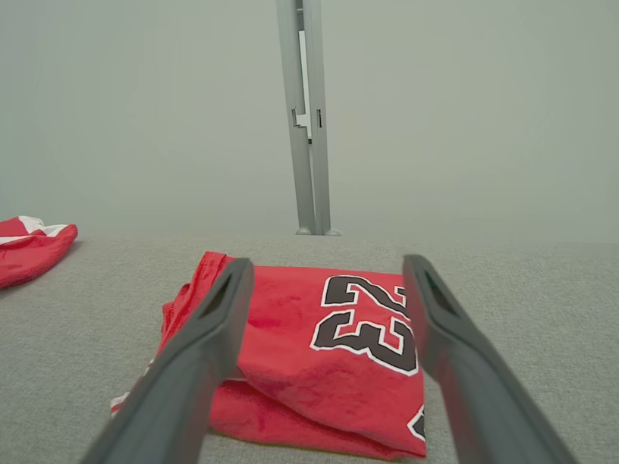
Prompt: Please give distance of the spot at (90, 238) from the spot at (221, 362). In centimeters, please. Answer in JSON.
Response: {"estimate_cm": 58.1}

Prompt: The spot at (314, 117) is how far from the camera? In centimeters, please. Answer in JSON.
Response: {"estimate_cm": 75.9}

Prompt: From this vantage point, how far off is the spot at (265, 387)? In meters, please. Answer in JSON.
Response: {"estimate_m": 0.229}

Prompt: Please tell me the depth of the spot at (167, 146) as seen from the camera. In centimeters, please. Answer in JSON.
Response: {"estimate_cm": 85.7}

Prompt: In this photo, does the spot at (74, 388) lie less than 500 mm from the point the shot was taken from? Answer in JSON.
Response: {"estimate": true}

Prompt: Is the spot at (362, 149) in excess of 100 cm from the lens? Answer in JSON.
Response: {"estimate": false}

